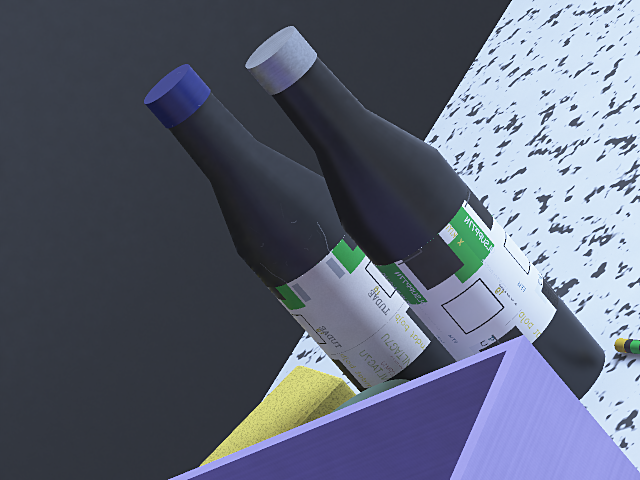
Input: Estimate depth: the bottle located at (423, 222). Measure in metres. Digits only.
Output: 1.12
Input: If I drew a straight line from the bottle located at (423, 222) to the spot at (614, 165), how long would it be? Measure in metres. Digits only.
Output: 0.27
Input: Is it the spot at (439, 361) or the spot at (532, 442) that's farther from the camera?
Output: spot at (439, 361)
